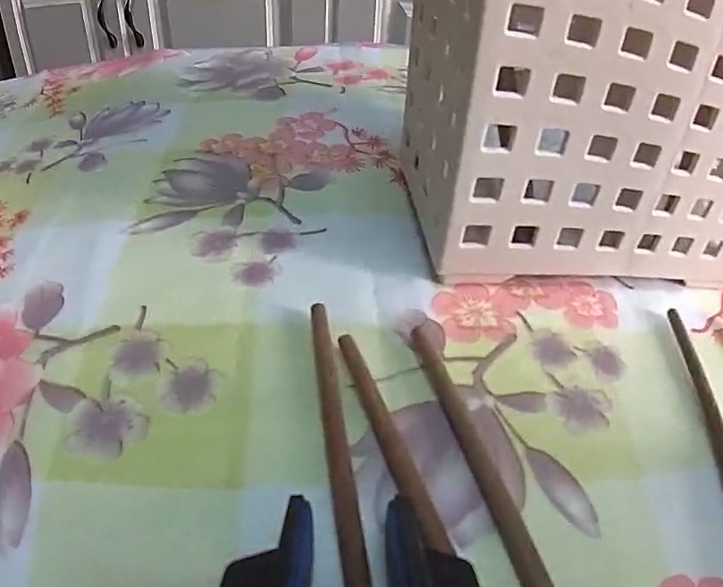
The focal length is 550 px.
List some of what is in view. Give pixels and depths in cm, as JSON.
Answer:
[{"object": "cream perforated utensil basket", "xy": [603, 87], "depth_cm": 13.8}, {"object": "flowered cloth", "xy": [12, 363], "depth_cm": 15.7}]

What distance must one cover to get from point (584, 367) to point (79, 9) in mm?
1006

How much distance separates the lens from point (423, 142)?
0.636ft

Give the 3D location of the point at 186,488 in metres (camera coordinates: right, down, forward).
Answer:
(-0.045, 0.049, 0.131)

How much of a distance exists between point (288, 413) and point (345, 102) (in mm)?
204

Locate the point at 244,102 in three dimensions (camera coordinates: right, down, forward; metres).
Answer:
(-0.064, -0.109, 0.294)

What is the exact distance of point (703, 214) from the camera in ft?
0.572

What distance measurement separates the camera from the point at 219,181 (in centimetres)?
23.3

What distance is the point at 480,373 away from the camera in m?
0.164

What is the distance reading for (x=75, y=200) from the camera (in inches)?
8.79

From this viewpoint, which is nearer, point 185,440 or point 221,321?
point 185,440

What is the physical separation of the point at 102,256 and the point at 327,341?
0.322 ft

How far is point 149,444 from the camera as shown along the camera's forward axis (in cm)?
13.9

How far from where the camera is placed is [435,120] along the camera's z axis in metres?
0.173

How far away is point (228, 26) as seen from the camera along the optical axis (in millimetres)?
738

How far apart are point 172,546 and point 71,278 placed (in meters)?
0.115

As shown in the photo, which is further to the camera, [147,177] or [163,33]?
[163,33]

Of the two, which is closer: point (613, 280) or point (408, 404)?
point (408, 404)
